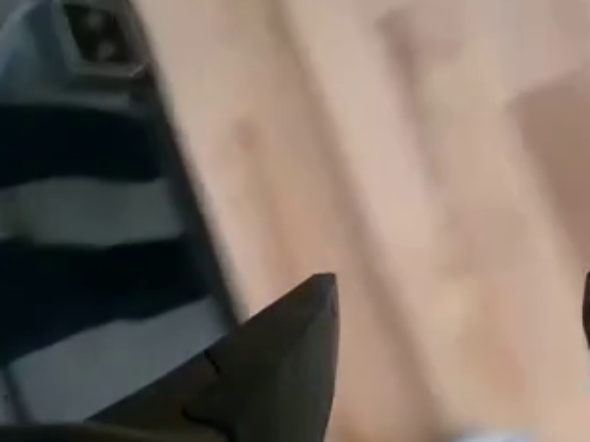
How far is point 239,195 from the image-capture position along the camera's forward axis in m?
0.352

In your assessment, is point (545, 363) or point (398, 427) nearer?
point (545, 363)

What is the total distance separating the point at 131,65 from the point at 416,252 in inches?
7.57

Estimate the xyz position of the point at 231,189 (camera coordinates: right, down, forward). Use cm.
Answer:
(-3.3, -1.8, 35.4)

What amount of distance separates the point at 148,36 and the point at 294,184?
0.413 ft

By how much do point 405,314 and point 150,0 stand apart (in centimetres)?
22.9

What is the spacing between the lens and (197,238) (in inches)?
14.49

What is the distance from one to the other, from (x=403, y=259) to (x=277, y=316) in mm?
226

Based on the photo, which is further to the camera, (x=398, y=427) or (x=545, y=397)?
(x=398, y=427)

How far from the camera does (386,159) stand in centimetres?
30.2

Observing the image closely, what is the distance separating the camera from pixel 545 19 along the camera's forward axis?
0.253 metres

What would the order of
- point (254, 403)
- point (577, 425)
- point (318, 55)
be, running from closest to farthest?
1. point (254, 403)
2. point (577, 425)
3. point (318, 55)

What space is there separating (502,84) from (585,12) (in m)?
0.047

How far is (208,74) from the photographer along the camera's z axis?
351 millimetres

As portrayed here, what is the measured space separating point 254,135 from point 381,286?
0.352ft

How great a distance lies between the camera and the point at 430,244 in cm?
29.7

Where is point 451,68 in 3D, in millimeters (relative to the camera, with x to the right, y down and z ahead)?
(74, -72, 279)

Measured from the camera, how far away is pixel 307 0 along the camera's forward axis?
0.314m

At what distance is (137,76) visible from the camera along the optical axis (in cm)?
36.4

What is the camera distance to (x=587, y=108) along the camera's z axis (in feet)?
0.814

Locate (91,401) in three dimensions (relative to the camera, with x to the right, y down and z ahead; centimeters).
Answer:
(-44.5, 40.4, 150.7)

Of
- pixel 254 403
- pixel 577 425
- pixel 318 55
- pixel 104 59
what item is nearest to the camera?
pixel 254 403

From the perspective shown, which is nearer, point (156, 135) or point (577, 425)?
point (577, 425)
